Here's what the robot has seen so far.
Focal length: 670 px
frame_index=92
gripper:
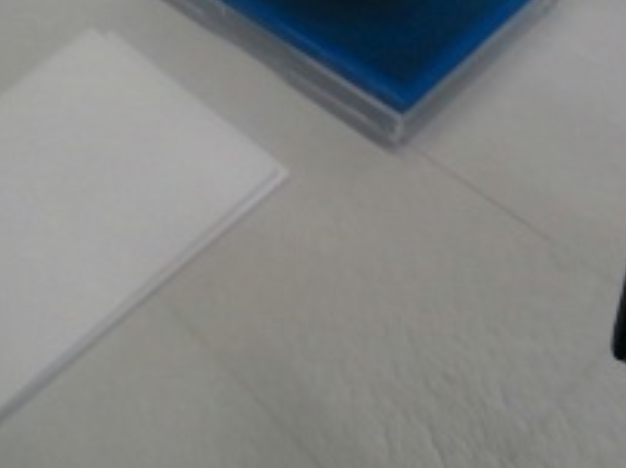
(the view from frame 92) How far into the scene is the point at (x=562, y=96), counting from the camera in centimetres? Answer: Roughly 23.0 centimetres
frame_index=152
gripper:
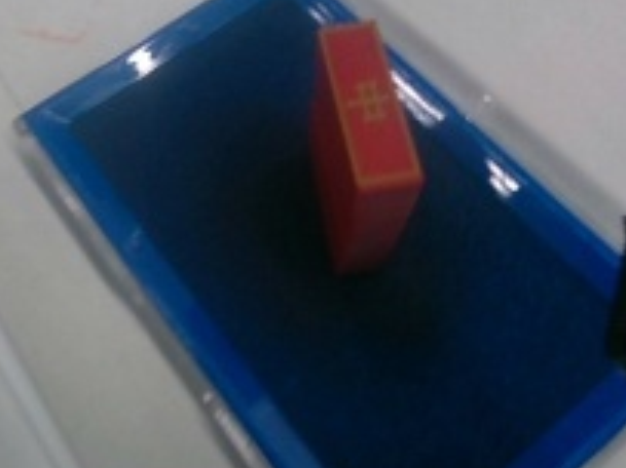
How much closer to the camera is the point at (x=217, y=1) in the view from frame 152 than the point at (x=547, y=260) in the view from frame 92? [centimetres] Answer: 3.3 centimetres
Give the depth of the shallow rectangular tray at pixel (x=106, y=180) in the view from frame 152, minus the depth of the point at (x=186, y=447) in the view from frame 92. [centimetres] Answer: -2.9 centimetres
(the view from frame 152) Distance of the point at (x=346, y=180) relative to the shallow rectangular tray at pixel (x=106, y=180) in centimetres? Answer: Roughly 6.4 centimetres
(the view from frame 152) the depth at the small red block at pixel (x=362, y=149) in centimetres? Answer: Roughly 10.6 centimetres
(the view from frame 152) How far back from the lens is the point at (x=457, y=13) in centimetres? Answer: Roughly 19.0 centimetres
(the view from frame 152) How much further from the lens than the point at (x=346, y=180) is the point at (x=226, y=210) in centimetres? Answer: Roughly 3.6 centimetres
